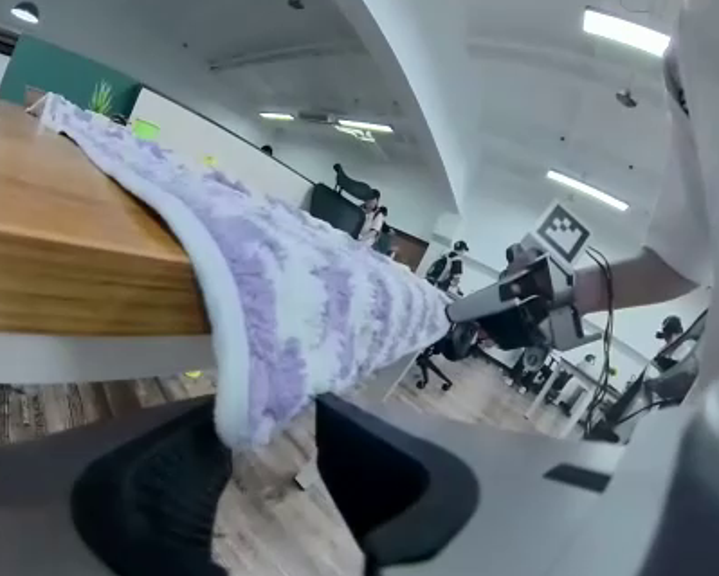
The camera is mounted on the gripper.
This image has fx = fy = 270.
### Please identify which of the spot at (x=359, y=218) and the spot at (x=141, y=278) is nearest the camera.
the spot at (x=141, y=278)

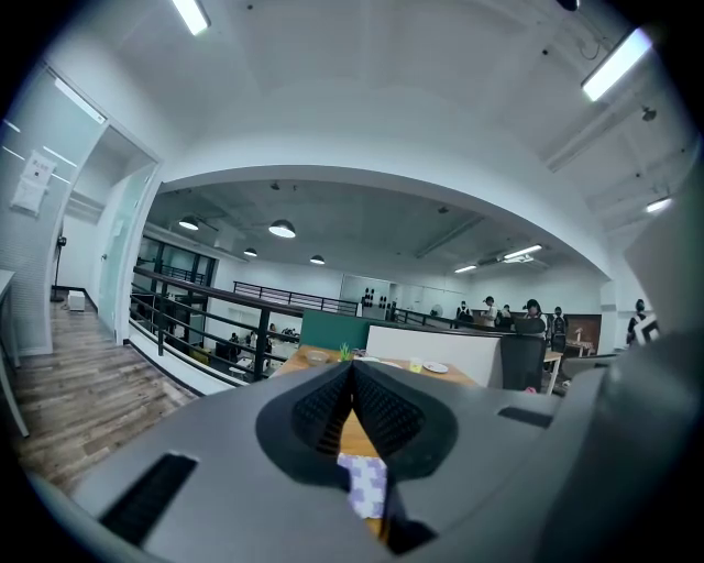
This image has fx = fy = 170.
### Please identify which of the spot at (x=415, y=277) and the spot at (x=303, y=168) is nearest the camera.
the spot at (x=303, y=168)

